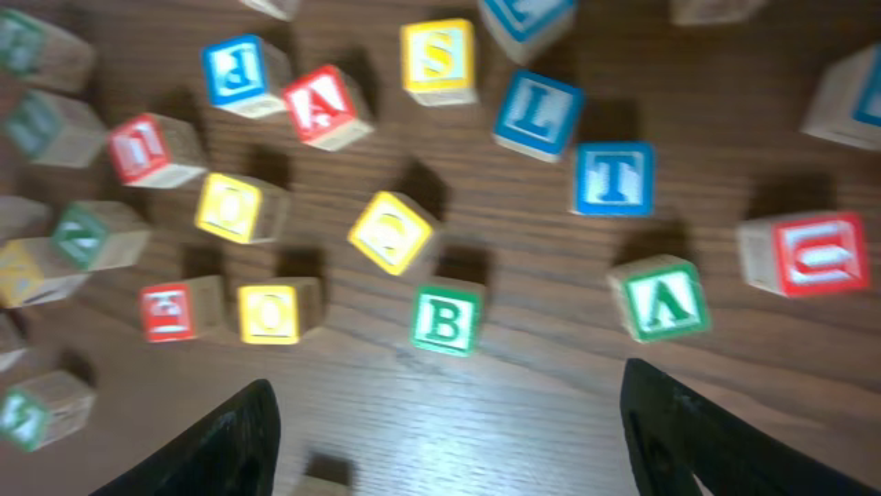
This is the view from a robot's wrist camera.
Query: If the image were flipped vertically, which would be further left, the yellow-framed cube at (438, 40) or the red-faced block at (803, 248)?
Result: The yellow-framed cube
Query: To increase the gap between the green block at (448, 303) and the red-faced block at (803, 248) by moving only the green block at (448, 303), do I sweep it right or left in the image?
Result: Left
